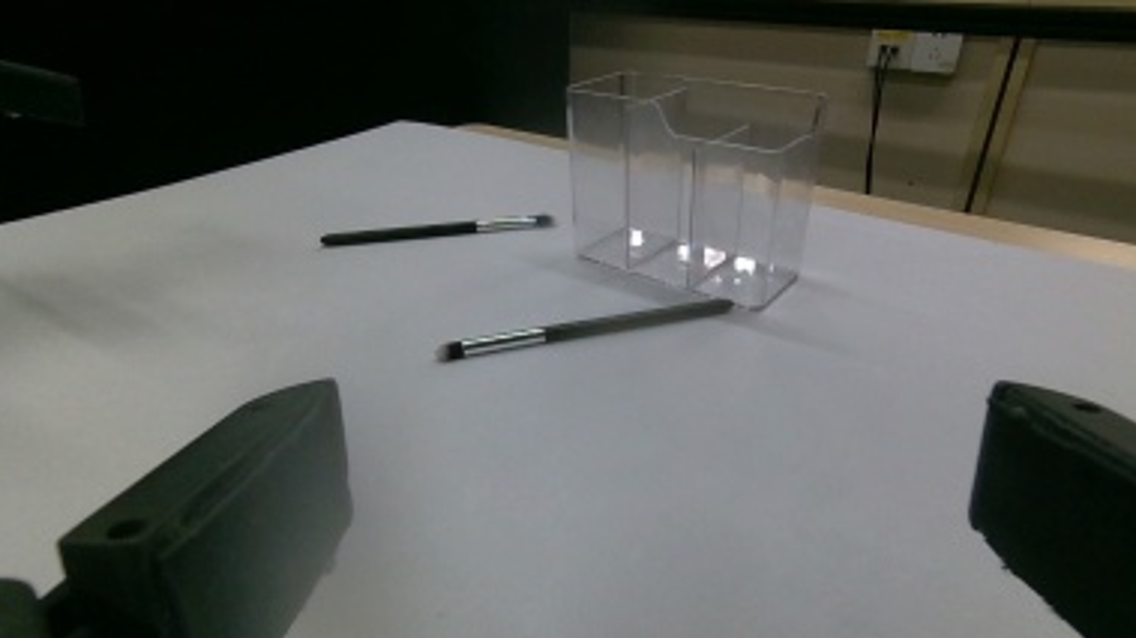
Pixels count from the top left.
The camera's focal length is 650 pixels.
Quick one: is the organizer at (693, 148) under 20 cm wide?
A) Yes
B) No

A) Yes

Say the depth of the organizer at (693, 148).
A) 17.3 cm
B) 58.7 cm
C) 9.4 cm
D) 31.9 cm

D) 31.9 cm

